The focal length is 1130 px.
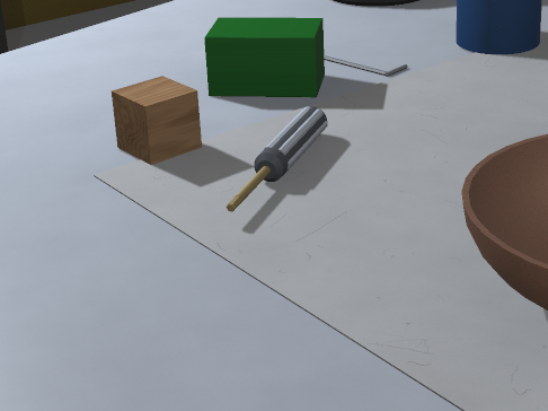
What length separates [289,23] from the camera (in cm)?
74.3

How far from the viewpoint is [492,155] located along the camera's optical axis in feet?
1.720

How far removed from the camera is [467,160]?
2.063ft

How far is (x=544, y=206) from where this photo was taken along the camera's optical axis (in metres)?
0.537

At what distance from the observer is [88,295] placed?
1.701 feet

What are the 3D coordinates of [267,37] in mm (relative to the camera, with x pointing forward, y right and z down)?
(718, -4, -106)

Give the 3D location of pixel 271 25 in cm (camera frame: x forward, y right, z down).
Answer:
(74.1, -0.2, -11.8)

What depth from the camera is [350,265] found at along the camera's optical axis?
529mm

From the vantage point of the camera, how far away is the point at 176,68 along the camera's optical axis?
79.6 cm

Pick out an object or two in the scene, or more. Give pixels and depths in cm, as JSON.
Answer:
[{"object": "screwdriver", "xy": [284, 150], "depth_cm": 61.3}, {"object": "block", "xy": [265, 57], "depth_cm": 72.4}]

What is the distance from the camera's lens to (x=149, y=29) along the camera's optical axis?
2.889 feet
